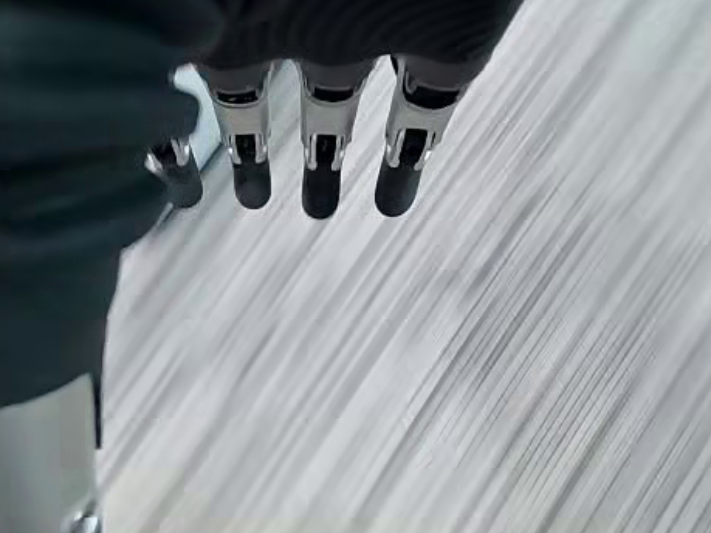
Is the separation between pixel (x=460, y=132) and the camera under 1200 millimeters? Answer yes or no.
yes

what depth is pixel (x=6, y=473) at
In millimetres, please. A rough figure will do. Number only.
59

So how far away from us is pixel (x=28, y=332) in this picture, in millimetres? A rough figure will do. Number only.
52

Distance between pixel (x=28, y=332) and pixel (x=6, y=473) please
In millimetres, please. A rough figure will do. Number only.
24

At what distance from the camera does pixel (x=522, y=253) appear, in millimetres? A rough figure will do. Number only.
494

